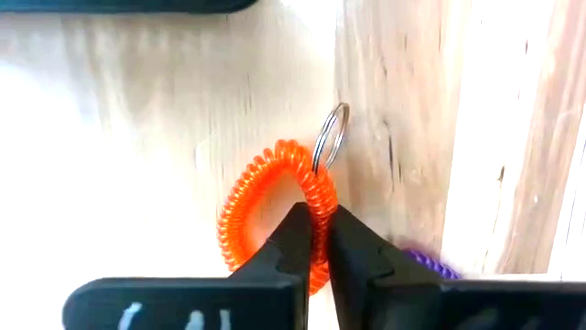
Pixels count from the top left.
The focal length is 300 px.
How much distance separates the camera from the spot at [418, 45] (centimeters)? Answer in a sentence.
The distance from the camera to the spot at [418, 45] is 9.2 centimetres.

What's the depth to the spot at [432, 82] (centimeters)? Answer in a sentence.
The range from the camera to the spot at [432, 82] is 9.5 centimetres.

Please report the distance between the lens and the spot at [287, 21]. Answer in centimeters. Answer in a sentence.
From the viewpoint of this photo, the spot at [287, 21] is 9.0 centimetres away.

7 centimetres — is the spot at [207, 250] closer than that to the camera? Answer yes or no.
No

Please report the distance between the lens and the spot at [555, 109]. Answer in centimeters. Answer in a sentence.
The estimated depth of the spot at [555, 109] from the camera is 9.7 centimetres.

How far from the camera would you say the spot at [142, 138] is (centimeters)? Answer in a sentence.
The spot at [142, 138] appears at a camera distance of 9.7 centimetres.

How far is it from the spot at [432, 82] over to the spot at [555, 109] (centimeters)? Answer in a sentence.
A straight line from the spot at [432, 82] to the spot at [555, 109] would be 4.3 centimetres long.

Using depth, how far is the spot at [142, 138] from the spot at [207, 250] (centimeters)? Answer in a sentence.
A string stretched from the spot at [142, 138] to the spot at [207, 250] would measure 4.5 centimetres.

